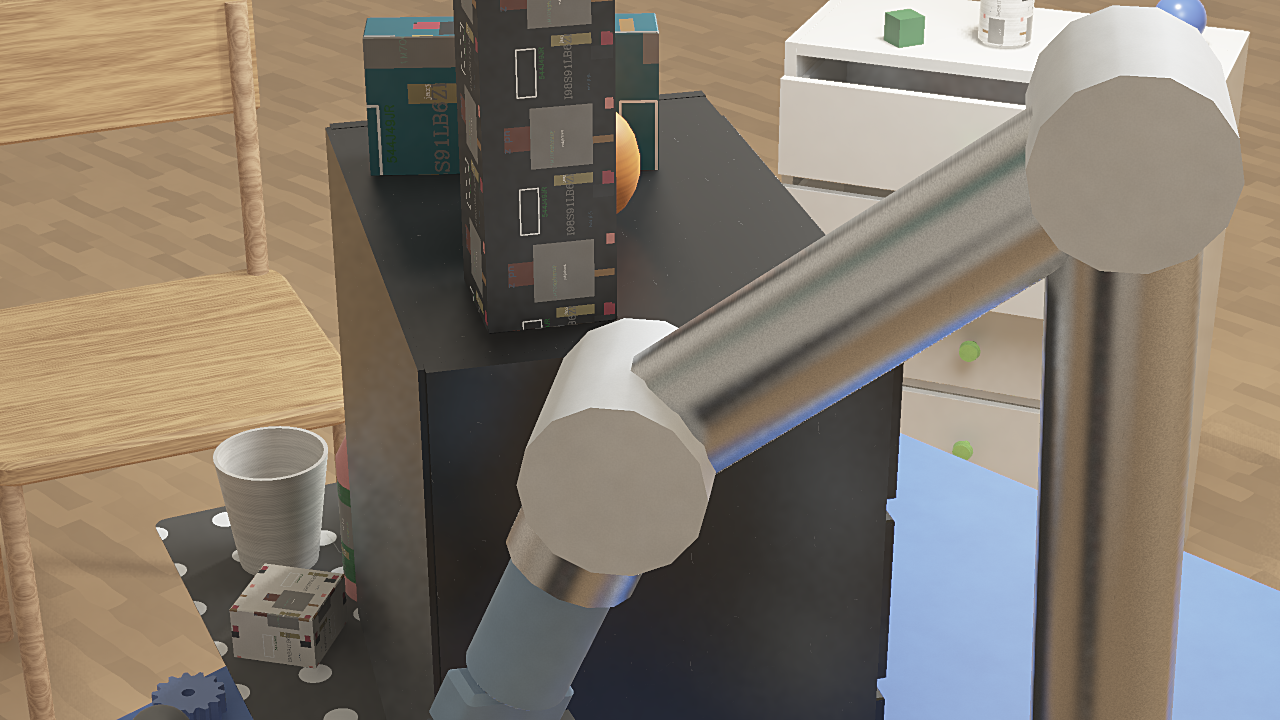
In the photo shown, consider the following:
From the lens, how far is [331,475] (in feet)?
10.956

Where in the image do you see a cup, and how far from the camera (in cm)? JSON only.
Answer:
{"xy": [274, 504], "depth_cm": 159.8}

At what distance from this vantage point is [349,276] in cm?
138.7

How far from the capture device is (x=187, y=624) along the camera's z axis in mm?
2975

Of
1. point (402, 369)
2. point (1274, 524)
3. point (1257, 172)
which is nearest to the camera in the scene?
point (402, 369)

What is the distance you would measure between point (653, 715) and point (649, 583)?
86 mm

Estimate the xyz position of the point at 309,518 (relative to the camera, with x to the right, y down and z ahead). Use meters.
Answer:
(-0.240, 0.115, 1.622)

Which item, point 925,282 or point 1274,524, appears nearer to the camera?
point 925,282

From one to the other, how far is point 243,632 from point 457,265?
418 mm

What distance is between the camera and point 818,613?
1.238m

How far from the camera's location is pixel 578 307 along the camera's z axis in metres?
1.160

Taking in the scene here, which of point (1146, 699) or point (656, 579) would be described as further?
point (656, 579)

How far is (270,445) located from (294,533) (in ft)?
0.258

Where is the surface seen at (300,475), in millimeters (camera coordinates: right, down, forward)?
(-242, 82, 1594)

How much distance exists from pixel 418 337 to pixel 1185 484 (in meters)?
0.402

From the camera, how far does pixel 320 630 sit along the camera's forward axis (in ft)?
5.020

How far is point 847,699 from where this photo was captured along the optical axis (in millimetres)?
1269

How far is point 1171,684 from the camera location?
1008mm
